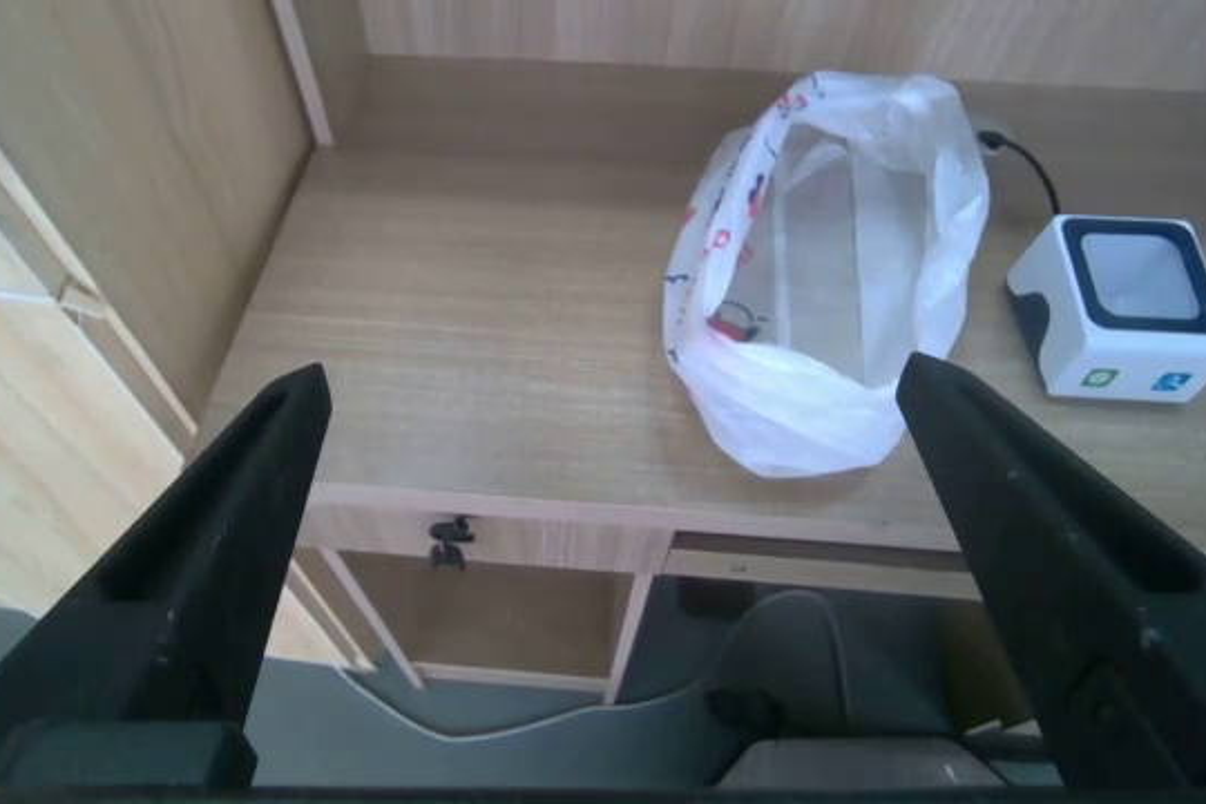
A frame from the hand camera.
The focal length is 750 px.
### Before I do anything, I need to know how wide the bag is. Report lengths in cm. A rough figure will do.
~19 centimetres

### Which is further into the scene, the bag or the scanner?
the bag

